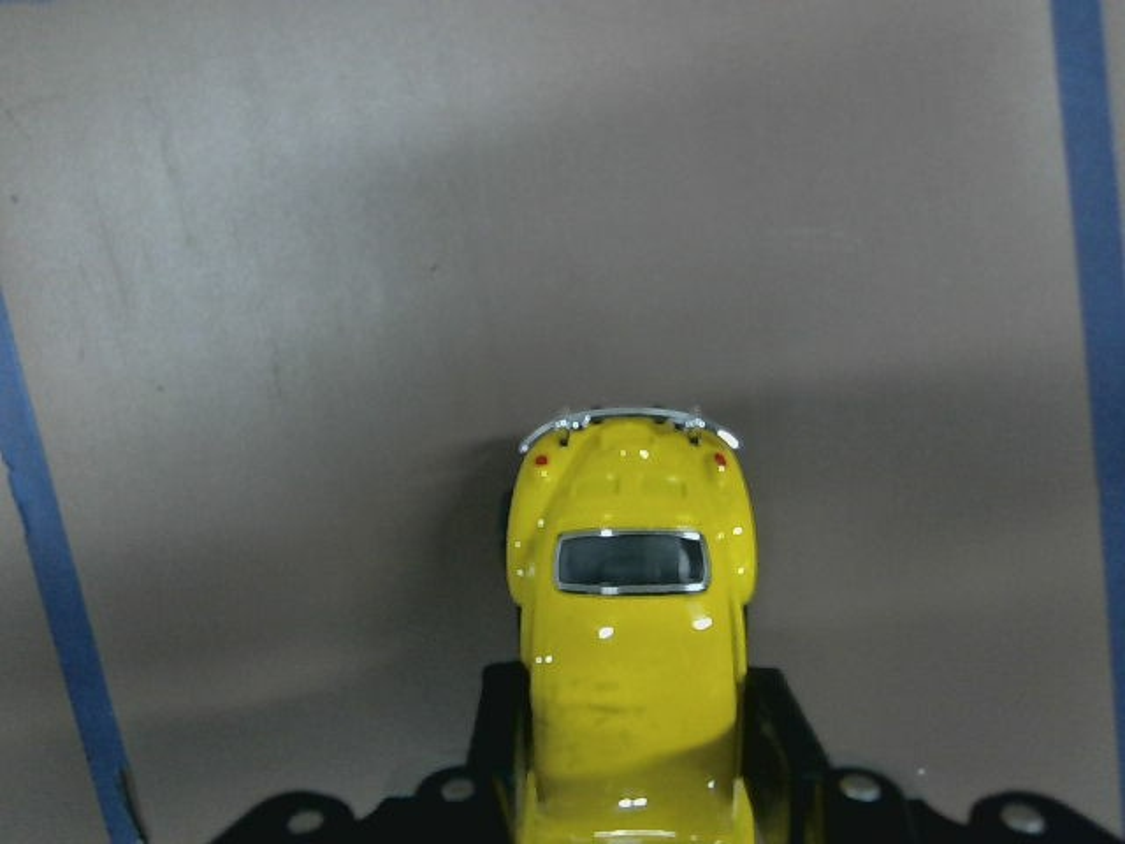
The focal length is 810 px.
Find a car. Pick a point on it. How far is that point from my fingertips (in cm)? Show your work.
Where the fingertips would meet: pixel (630, 716), depth ≈ 16.0 cm
Car: pixel (630, 558), depth ≈ 13.7 cm
Ahead = object depth - fingertip depth = 13.7 - 16.0 = -2.3 cm
Right of the fingertips ≈ -0.2 cm
Down from the fingertips ≈ -3.5 cm
Total distance = √(ahead² + right² + down²) = √((-2.3)² + (-0.2)² + (-3.5)²) = 4.2 cm
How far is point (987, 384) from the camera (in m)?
0.176
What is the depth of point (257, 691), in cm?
19.4
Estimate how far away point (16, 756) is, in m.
0.200
